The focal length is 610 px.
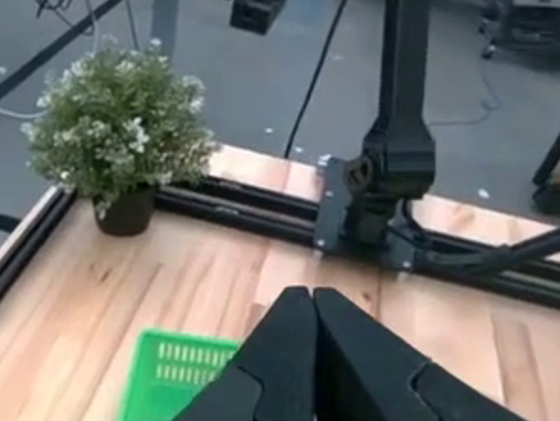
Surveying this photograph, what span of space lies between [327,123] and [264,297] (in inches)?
89.67

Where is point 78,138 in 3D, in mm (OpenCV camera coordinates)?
(-198, -70, 592)

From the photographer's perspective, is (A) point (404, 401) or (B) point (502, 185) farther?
(B) point (502, 185)

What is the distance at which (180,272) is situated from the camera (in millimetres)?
698

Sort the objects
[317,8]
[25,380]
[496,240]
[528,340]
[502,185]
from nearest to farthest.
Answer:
[25,380] < [528,340] < [496,240] < [502,185] < [317,8]

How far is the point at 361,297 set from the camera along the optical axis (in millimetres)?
726

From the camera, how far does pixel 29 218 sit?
0.704 meters

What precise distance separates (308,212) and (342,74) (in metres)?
2.703

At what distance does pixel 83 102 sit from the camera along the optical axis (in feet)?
1.951

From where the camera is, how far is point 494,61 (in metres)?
4.045

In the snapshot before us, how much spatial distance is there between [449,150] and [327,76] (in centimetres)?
79.7

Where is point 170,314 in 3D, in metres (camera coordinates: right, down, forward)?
(-0.117, 0.110, 0.646)

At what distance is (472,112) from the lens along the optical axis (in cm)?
334.1

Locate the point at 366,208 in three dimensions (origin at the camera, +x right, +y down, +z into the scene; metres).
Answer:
(0.104, -0.002, 0.739)

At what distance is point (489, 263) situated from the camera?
76.0 cm

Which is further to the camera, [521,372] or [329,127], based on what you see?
[329,127]

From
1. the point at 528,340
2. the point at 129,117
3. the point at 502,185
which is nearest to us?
the point at 129,117

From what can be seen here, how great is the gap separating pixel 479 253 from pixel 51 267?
0.514 m

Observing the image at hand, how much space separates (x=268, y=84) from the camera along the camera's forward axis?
10.159 feet

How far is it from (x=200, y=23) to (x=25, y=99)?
1327 mm

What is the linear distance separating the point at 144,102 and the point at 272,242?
25.2 cm

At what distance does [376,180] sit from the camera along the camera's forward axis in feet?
2.286

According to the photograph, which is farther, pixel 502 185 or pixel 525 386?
pixel 502 185
